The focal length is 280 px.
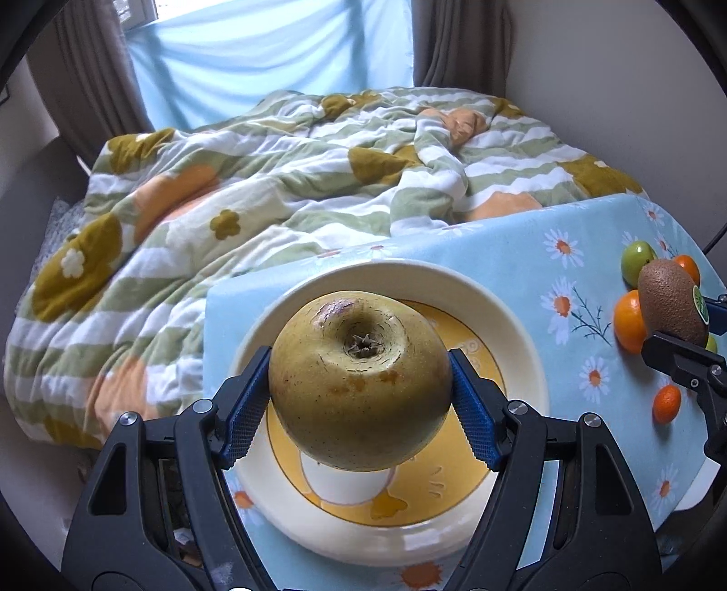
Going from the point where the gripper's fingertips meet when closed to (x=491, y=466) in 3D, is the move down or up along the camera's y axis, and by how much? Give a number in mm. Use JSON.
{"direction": "down", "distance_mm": 17}

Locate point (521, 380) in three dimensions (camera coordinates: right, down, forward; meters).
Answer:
(0.103, 0.065, 0.150)

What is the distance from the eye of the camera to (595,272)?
0.218 meters

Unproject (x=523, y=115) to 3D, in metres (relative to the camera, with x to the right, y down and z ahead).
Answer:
(0.615, -0.619, 0.800)

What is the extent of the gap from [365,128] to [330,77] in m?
0.607

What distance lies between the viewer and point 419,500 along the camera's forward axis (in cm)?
12.9

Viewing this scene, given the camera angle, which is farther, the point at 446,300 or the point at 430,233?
the point at 430,233

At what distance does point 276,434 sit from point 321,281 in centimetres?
11.0

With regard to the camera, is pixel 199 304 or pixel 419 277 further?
pixel 199 304

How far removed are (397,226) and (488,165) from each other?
1.340 ft

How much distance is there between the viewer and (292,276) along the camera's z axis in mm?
245

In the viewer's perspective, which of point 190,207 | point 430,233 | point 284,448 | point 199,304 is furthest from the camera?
point 190,207

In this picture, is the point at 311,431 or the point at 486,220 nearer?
the point at 311,431

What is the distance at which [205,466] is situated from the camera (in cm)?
4.8

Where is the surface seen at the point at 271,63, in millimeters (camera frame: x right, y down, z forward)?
(-406, -970, 939)

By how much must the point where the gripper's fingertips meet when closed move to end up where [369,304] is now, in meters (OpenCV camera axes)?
(0.003, -0.026, -0.036)

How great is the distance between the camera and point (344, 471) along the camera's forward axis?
0.472 feet

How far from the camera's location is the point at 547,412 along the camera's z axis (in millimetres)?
126

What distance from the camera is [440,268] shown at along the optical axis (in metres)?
0.191

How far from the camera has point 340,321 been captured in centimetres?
9.0

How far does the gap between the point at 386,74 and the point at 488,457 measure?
151.5 centimetres

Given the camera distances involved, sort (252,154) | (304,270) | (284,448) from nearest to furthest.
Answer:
(284,448) → (304,270) → (252,154)

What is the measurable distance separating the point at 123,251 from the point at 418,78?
1.384m

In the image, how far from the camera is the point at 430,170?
1.677 ft

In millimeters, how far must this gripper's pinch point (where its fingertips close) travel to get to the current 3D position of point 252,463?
98

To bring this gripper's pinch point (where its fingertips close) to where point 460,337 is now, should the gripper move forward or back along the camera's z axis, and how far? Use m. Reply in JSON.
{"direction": "forward", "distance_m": 0.059}

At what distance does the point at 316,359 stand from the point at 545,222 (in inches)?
11.66
